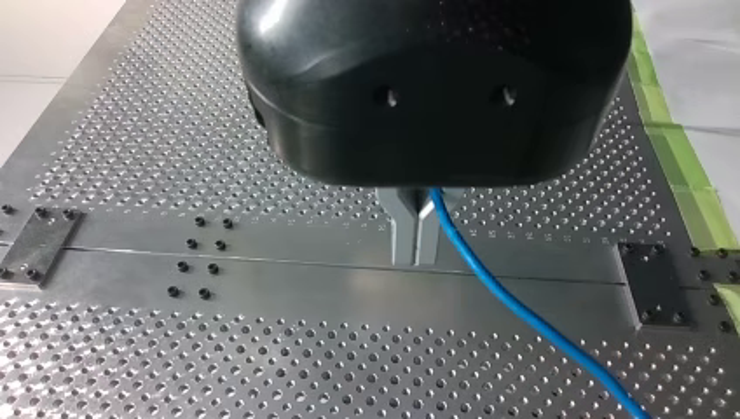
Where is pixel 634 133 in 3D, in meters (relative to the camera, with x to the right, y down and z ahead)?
(0.333, -0.119, 0.687)

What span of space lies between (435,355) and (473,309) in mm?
63

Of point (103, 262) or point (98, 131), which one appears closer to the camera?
point (103, 262)

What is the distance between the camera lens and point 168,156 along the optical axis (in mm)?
644

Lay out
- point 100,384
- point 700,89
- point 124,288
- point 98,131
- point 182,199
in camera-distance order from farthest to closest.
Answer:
point 700,89
point 98,131
point 182,199
point 124,288
point 100,384

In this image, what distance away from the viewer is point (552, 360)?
0.478 m

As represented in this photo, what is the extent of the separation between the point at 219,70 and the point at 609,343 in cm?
61.2

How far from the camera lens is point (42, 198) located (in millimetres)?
594

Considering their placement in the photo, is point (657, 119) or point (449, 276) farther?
point (657, 119)

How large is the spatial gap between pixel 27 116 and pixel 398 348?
0.607 m

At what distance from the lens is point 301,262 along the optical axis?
54.3 cm

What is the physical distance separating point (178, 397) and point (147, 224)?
0.207 meters

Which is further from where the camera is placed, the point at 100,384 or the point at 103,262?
the point at 103,262

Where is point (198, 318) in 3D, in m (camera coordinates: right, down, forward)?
(-0.167, 0.087, 0.499)

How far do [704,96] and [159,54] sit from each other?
0.785 meters

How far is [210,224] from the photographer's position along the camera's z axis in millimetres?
575

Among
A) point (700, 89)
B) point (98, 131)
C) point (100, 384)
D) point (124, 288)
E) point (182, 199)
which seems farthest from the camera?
point (700, 89)

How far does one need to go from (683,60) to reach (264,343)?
2.461 feet

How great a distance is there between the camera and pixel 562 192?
2.021ft

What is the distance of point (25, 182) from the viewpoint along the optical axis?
1.998ft

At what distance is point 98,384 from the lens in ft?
1.494

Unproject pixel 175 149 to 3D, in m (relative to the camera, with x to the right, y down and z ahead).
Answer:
(-0.246, -0.094, 0.652)

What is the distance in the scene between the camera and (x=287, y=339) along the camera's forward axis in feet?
1.597
